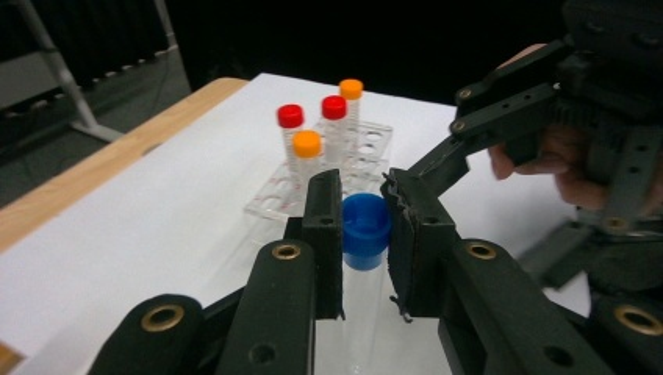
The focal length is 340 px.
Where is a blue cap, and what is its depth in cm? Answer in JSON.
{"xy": [366, 221], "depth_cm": 9.8}
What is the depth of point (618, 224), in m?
0.127
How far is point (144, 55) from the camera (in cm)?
223.8
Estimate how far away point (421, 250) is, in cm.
7.6
